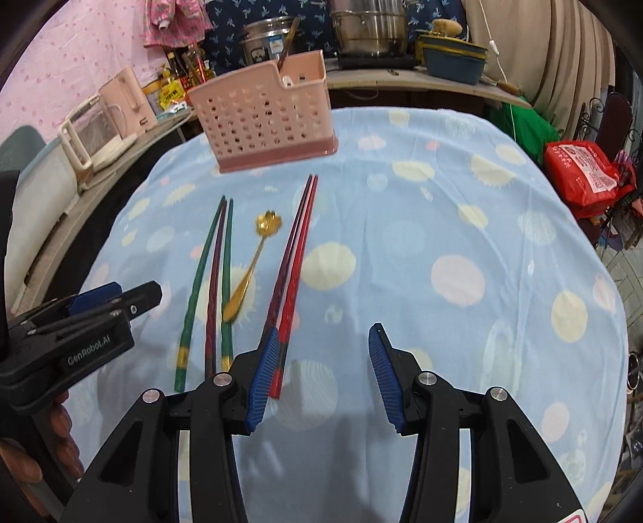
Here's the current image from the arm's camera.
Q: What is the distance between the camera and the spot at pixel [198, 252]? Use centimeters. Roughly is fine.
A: 25 centimeters from the camera.
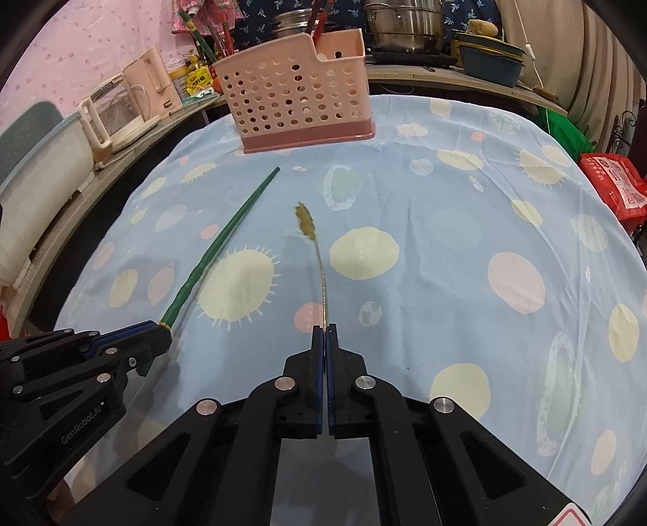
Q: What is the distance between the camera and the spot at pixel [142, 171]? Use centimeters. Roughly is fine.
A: 52 centimeters from the camera.
